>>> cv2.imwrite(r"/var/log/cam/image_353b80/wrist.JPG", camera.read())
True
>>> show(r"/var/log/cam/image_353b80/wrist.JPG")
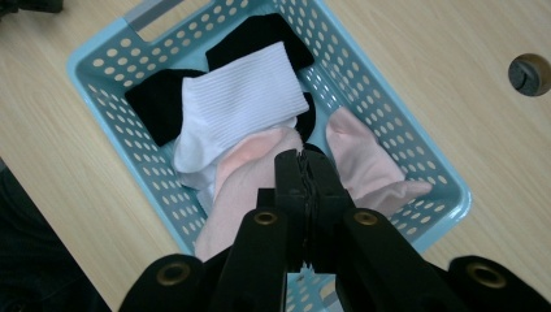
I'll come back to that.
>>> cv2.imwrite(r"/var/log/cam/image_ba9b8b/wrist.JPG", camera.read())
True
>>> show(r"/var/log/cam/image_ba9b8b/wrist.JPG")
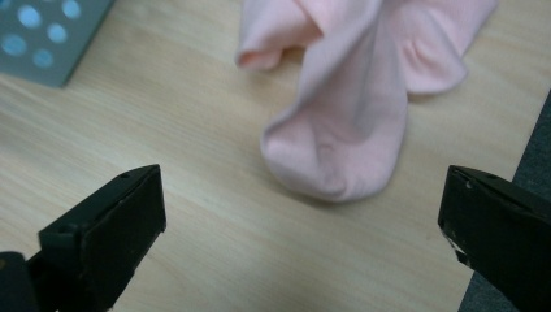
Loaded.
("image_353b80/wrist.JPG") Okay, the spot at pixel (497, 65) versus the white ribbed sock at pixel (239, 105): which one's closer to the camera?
The white ribbed sock at pixel (239, 105) is closest.
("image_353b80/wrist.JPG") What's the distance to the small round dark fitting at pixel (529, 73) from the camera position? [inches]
The small round dark fitting at pixel (529, 73) sits about 12.4 in away.
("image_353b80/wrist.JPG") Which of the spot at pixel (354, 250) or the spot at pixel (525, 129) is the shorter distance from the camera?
The spot at pixel (354, 250) is closest.
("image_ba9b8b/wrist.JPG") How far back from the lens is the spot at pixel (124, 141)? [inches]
The spot at pixel (124, 141) sits about 6.5 in away.
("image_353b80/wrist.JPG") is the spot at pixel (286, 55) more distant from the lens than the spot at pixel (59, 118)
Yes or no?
no
